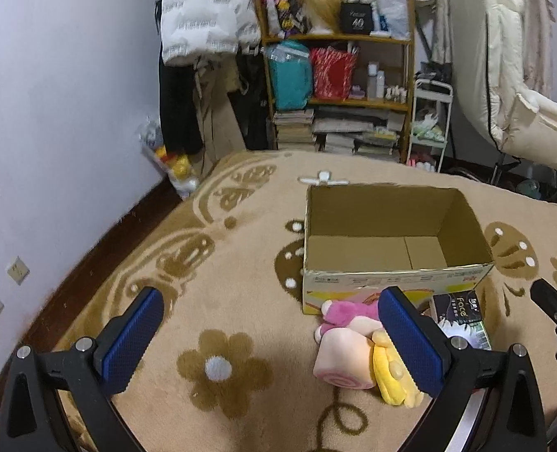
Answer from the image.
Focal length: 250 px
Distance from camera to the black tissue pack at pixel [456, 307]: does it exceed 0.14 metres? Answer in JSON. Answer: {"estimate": true}
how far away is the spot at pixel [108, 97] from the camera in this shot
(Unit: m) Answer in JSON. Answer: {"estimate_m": 0.858}
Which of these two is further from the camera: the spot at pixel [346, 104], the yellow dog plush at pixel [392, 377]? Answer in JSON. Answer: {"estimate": "spot at pixel [346, 104]"}
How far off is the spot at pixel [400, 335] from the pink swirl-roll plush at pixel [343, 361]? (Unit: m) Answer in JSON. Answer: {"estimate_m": 0.168}
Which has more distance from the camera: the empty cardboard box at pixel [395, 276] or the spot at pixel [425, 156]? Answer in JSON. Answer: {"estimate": "spot at pixel [425, 156]"}
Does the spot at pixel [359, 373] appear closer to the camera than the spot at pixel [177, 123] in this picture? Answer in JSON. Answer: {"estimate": true}
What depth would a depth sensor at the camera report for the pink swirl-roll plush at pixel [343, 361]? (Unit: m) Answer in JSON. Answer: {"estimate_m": 0.224}
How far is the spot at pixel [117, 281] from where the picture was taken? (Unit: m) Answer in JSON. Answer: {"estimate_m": 0.393}
